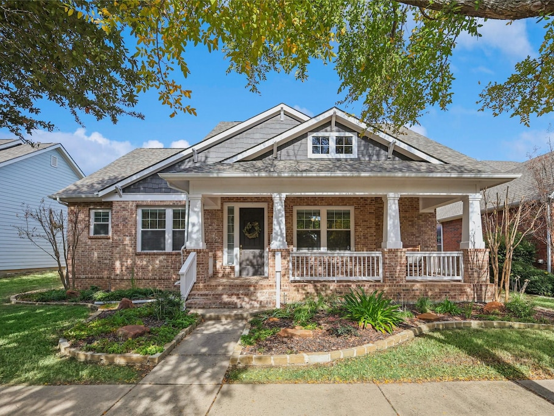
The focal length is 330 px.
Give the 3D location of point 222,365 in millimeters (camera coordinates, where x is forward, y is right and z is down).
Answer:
(5056, -808, 2355)

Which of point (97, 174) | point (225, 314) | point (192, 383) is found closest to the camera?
point (192, 383)

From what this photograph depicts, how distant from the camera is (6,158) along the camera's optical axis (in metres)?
17.0

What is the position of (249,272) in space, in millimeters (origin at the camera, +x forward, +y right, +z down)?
(11254, -907, 2159)

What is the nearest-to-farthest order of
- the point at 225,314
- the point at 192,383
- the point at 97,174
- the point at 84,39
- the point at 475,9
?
the point at 475,9, the point at 192,383, the point at 84,39, the point at 225,314, the point at 97,174

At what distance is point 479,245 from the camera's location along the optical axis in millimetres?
9034

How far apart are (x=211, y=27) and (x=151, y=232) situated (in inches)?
363

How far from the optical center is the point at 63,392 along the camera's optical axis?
14.1 feet

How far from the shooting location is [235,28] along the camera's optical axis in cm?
453

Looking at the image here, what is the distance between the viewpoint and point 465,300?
879 centimetres

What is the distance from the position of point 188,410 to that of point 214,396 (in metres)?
0.39

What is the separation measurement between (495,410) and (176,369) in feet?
13.5

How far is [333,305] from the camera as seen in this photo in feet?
25.9

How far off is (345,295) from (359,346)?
2.24m

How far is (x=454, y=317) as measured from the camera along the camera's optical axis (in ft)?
23.8

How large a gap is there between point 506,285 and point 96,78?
35.8 feet

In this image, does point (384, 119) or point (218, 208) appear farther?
point (218, 208)

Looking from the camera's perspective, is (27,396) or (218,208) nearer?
(27,396)

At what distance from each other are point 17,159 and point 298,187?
15872mm

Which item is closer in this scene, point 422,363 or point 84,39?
point 422,363

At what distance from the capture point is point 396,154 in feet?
34.0

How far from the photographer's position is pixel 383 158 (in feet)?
34.0

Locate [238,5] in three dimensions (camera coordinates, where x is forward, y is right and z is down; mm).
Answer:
(4601, -520, -2763)
